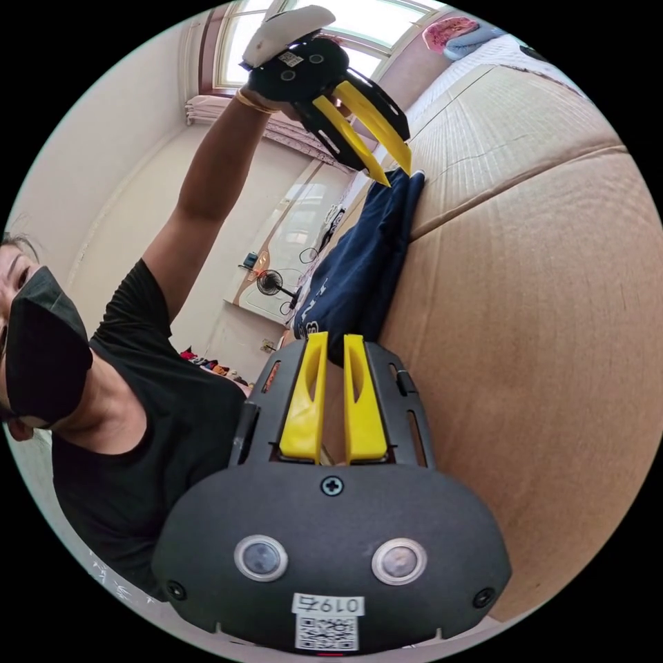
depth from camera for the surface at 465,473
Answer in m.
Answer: 0.063 m
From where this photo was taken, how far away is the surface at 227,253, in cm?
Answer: 144.2 cm
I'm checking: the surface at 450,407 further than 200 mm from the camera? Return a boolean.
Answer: false
